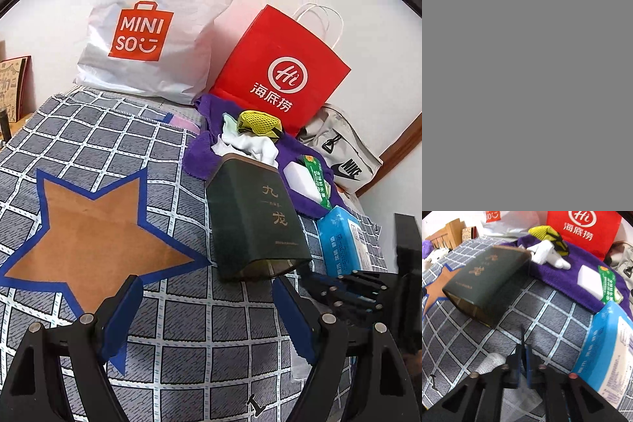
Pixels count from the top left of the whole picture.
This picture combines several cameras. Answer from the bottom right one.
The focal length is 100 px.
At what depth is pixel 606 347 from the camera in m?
0.08

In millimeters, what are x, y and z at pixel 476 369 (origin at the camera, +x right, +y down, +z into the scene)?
(-67, 70, 106)

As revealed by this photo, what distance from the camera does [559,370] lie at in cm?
11.6

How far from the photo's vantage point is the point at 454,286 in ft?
0.29

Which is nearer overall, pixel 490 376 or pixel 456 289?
pixel 490 376

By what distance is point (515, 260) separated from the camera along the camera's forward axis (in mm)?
116

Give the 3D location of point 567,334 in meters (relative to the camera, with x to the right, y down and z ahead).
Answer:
(0.060, 0.027, 0.140)

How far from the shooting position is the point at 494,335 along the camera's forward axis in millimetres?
130

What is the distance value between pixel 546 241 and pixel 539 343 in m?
0.19

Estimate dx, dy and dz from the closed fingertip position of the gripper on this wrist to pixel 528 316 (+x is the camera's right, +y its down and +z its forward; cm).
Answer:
(0.5, -4.3, 2.1)

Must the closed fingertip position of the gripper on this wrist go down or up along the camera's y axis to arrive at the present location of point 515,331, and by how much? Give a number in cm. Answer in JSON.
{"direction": "up", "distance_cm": 2.2}

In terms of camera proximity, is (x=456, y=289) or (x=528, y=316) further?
(x=528, y=316)

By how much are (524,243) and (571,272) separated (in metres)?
0.14

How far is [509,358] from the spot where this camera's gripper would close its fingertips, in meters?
0.04

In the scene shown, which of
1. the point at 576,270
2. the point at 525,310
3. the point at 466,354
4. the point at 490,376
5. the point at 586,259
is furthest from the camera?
the point at 586,259

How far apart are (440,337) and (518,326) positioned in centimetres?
13.5

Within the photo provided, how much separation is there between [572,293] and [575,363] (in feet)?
0.36

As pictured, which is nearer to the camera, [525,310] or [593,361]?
[593,361]

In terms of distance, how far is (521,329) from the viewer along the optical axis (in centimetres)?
13.8

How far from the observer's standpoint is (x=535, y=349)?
0.13m

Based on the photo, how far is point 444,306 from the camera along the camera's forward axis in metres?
0.14

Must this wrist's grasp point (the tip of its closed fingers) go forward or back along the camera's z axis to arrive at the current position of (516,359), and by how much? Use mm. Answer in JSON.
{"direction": "back", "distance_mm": 39}

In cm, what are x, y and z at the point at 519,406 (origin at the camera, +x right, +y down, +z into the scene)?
(-0.9, 11.4, 8.8)

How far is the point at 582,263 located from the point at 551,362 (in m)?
0.29

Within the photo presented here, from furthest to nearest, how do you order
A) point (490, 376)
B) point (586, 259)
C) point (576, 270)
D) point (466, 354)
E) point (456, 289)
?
point (586, 259) → point (576, 270) → point (466, 354) → point (456, 289) → point (490, 376)

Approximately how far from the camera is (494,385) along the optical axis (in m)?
0.05

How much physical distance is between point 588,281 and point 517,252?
135 mm
